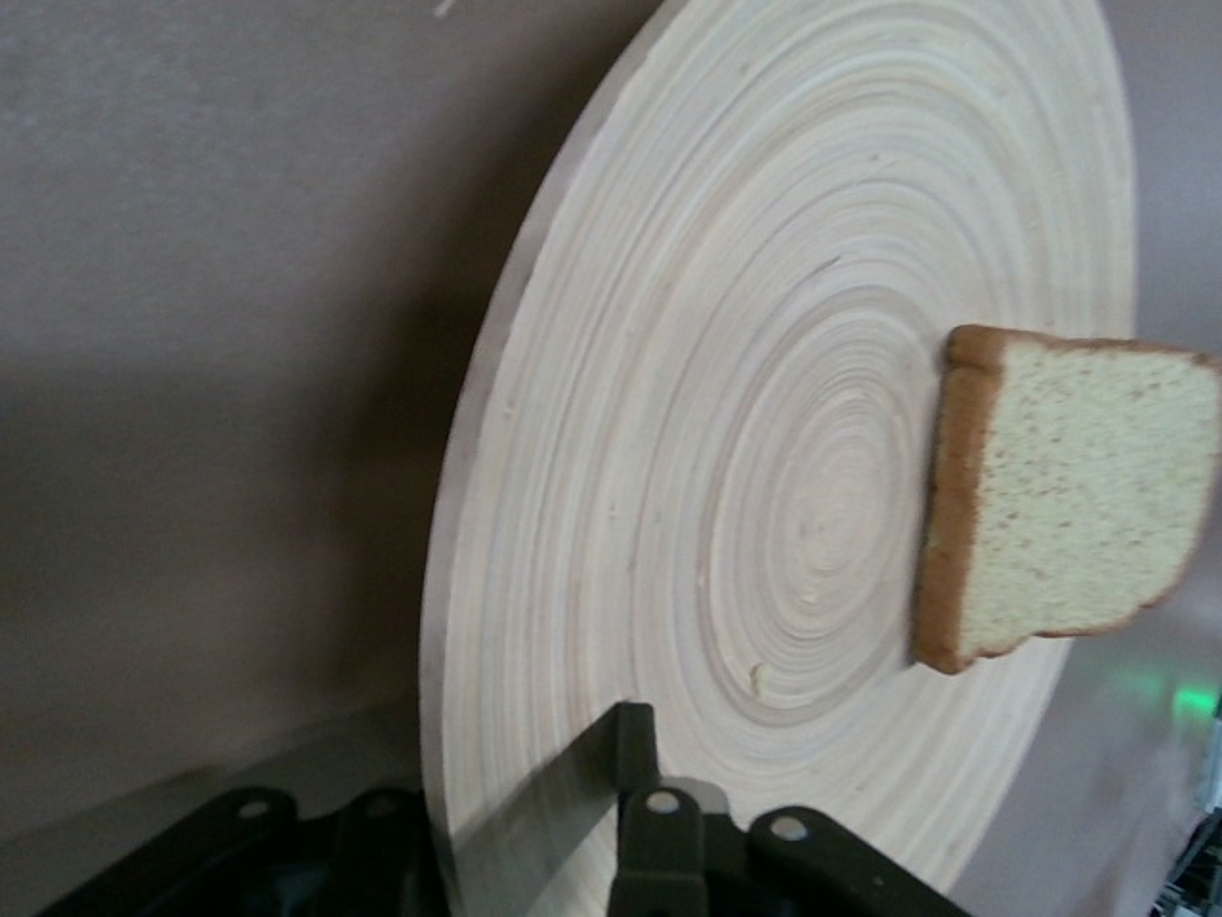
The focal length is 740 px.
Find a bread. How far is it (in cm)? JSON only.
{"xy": [1079, 447], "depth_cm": 24.9}
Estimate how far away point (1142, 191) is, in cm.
38.4
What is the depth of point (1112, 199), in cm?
24.9
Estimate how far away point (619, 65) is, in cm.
10.3
